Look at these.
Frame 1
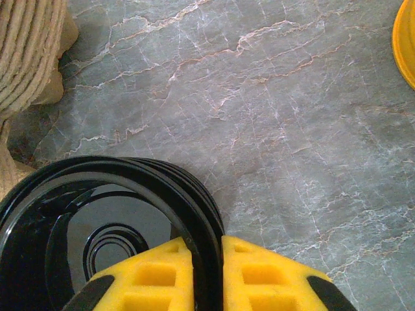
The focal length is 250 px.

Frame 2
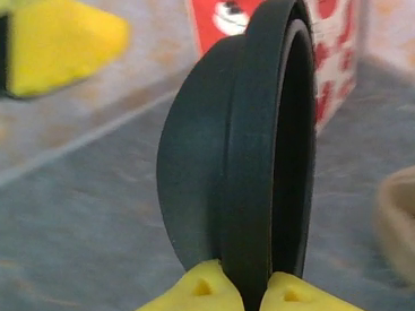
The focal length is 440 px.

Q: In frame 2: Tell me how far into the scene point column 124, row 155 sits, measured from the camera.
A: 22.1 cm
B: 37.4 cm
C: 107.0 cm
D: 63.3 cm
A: D: 63.3 cm
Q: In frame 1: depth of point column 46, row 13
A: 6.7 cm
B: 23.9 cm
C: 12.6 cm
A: C: 12.6 cm
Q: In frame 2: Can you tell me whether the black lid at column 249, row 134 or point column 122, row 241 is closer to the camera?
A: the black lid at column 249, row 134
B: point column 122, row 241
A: A: the black lid at column 249, row 134
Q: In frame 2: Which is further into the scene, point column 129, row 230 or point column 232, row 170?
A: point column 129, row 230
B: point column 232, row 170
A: A: point column 129, row 230
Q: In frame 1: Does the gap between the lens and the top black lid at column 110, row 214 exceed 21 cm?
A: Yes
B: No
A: B: No
